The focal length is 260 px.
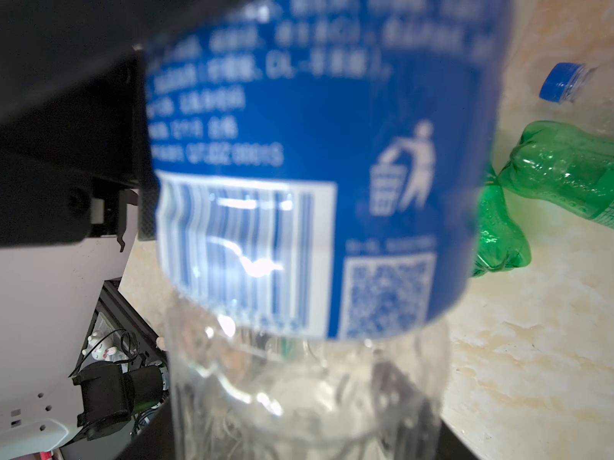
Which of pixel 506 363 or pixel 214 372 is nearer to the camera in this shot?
pixel 214 372

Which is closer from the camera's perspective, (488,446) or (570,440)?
(570,440)

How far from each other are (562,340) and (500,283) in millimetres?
59

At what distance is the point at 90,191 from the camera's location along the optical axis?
0.245 ft

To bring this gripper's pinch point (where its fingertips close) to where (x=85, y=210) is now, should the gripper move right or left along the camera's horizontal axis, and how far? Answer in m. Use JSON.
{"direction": "left", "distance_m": 0.060}

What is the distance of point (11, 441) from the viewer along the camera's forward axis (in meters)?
0.272

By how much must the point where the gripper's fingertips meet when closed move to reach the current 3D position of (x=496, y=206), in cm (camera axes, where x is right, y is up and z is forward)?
(17.1, 6.6, 13.9)

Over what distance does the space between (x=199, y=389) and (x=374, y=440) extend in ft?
0.162

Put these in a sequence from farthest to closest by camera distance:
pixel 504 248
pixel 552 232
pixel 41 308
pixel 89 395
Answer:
pixel 41 308 → pixel 89 395 → pixel 552 232 → pixel 504 248

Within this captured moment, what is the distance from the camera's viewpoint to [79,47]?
32mm

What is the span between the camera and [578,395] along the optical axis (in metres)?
0.237

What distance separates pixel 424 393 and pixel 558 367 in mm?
114

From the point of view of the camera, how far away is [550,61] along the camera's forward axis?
273 mm

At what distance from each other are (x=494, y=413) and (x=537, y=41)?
0.355 meters

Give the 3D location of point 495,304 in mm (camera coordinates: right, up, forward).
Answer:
(185, -68, 270)

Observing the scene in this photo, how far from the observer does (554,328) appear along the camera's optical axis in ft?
0.815

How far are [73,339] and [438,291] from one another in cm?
85.6

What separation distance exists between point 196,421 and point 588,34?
42.6 centimetres

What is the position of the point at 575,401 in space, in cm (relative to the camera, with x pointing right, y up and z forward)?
(22.4, -13.4, 23.8)

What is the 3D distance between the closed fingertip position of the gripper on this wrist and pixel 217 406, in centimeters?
3.4

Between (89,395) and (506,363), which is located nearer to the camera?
(506,363)

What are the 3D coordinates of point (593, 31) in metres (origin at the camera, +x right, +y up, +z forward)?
(0.278, 0.181, 0.260)

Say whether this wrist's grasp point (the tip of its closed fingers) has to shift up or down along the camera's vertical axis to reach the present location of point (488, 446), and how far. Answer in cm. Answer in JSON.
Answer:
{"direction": "down", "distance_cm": 14.1}

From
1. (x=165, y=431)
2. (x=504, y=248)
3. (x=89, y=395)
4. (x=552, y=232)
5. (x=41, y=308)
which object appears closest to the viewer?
(x=165, y=431)

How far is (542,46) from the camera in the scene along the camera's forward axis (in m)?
0.277

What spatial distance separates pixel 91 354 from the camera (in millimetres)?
582

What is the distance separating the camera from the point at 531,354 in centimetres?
25.3
